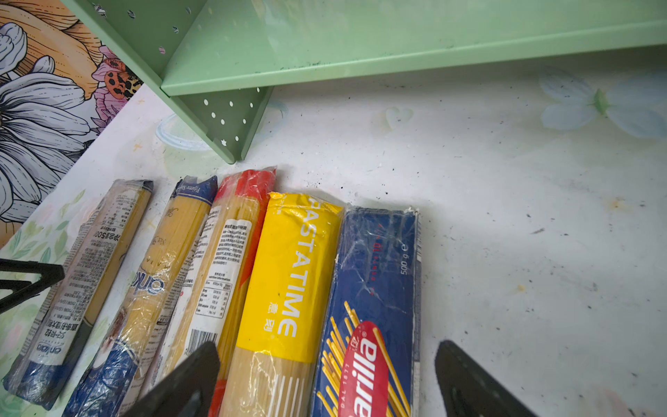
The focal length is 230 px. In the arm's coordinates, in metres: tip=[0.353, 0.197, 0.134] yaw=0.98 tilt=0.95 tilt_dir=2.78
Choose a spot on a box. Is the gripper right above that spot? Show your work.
Box: pixel (379, 270)
Spot straight below the gripper: (360, 348)
Gap right in the picture: about 0.018 m
Gap up in the picture: about 0.050 m
Picture right, in the arm's axes = (cos(yaw), sin(yaw)) = (cos(0.98), sin(0.98)) = (0.557, 0.830)
Picture up, in the arm's axes = (-sin(yaw), cos(yaw)) = (-0.830, 0.557)
Move = gap right * picture right + gap up * picture up = 0.018 * (0.557, 0.830) + 0.050 * (-0.830, 0.557) = (-0.031, 0.043) m
Target = tip + move = (0.353, 0.197) + (-0.031, 0.043) = (0.322, 0.240) m
Distance to move = sqrt((-0.031)^2 + 0.043^2) = 0.053 m
Lined up (within 0.02 m)? 0.053 >= 0.02, so no
